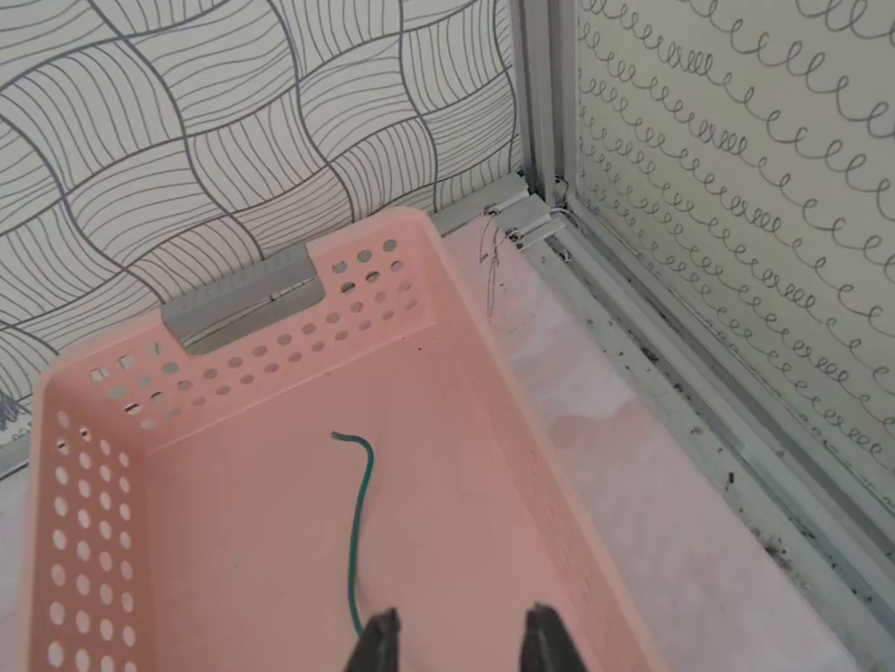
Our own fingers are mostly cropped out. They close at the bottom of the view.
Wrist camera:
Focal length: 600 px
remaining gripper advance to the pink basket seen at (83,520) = 0.142 metres
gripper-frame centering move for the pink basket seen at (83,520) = left: 0.172 metres, then down: 0.121 metres
